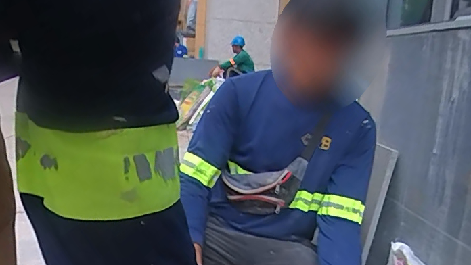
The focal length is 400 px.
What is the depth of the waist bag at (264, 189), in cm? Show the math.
Edges: (221, 179), (308, 162)
True size: about 22.7 cm
Size in the image = sqrt((308 - 221)^2 + (179 - 162)^2) = 89 px
Distance = focal length * true size / size in the image = 400 * 22.7 / 89 = 102.0 cm
